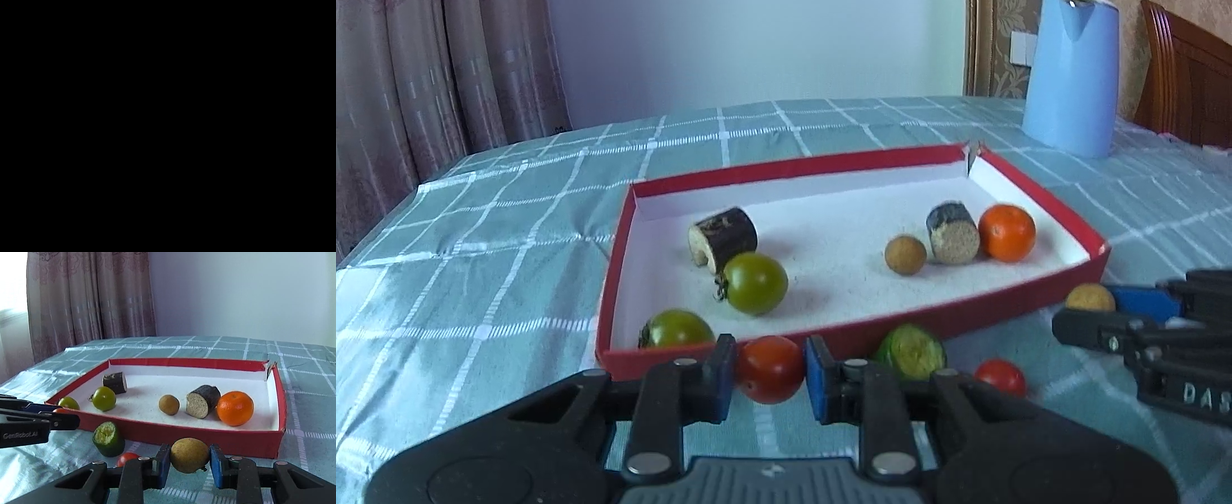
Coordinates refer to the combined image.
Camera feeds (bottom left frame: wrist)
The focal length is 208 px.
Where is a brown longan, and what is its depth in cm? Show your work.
Position in the image: (190, 455)
Endpoints: (189, 437), (189, 473)
Size in the image = 473 − 437 = 36 px
Real size ≈ 2.4 cm
Depth = focal length × real size / size in the image = 208 × 2.4 / 36 = 13.9 cm
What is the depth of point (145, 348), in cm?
58.7
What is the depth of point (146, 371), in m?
0.395
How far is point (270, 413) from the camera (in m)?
0.257
